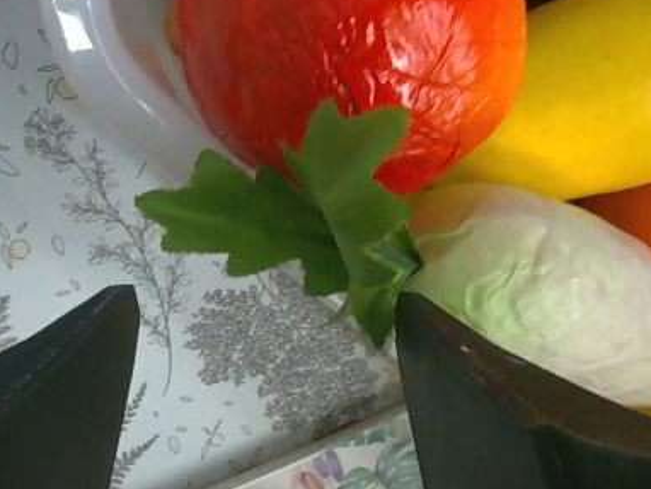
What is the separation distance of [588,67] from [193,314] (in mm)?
181

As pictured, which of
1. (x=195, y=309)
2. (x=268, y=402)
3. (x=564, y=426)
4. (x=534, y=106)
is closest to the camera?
(x=564, y=426)

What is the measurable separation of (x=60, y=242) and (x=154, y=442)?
10.4 cm

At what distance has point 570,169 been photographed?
190mm

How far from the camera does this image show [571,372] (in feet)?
0.561

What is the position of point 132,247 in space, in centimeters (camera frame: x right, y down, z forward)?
(-7.7, 0.1, 26.1)

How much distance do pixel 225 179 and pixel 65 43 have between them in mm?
43

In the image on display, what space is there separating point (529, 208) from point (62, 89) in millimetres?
164

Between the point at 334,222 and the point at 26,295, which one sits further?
the point at 26,295

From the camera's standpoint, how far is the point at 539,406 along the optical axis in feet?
0.285

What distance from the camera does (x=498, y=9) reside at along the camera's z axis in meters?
0.128

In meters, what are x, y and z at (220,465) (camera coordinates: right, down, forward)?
(-0.050, 0.105, 0.318)

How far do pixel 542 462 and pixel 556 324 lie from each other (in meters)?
0.089

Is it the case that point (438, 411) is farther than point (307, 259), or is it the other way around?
point (307, 259)

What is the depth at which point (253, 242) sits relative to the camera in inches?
5.53

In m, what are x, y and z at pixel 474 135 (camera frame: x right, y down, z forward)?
(0.030, -0.022, 0.139)

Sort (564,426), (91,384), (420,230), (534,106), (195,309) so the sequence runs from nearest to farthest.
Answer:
(564,426)
(91,384)
(420,230)
(534,106)
(195,309)

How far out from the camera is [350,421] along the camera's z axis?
35.0 centimetres

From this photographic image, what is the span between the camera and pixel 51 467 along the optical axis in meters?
0.094

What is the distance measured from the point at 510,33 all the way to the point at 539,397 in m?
0.074

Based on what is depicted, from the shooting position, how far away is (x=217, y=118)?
142mm

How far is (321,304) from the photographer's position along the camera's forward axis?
0.316 m

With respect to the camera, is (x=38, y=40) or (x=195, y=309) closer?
(x=38, y=40)
